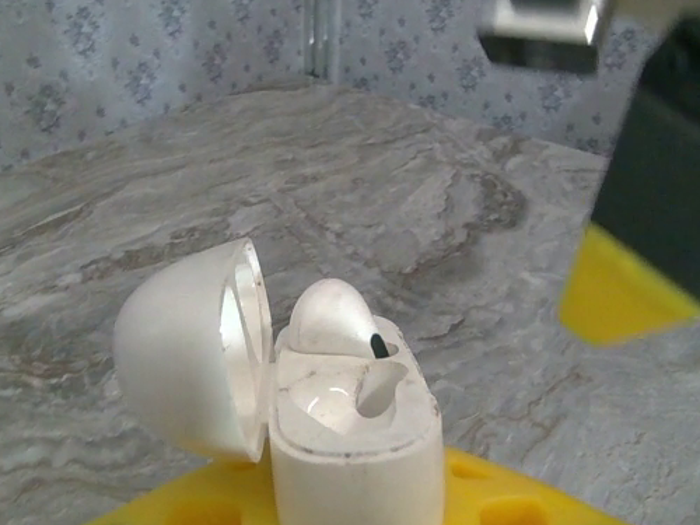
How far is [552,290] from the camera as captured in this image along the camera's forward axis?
0.41 m

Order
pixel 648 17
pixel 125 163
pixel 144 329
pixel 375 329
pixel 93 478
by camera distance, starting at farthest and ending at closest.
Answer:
pixel 125 163, pixel 93 478, pixel 648 17, pixel 375 329, pixel 144 329

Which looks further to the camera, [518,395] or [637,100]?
[518,395]

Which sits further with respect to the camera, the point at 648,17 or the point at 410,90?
the point at 410,90

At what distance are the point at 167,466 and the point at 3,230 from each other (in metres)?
0.27

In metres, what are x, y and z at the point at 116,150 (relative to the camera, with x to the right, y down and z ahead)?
(-0.237, -0.114, 0.557)

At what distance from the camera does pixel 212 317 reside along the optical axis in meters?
0.06

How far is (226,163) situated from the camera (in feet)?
1.79

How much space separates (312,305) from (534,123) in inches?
28.29

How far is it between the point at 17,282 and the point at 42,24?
28.5cm

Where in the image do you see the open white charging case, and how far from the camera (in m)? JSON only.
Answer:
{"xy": [349, 461], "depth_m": 0.055}

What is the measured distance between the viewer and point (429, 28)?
2.474ft

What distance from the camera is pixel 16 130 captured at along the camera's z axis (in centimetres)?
53.2

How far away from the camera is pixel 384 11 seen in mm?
782

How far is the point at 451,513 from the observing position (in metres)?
0.07

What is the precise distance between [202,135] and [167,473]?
42.0 cm

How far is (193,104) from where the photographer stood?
0.68 meters

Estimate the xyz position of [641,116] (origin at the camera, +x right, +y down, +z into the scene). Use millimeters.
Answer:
(73, -37, 138)
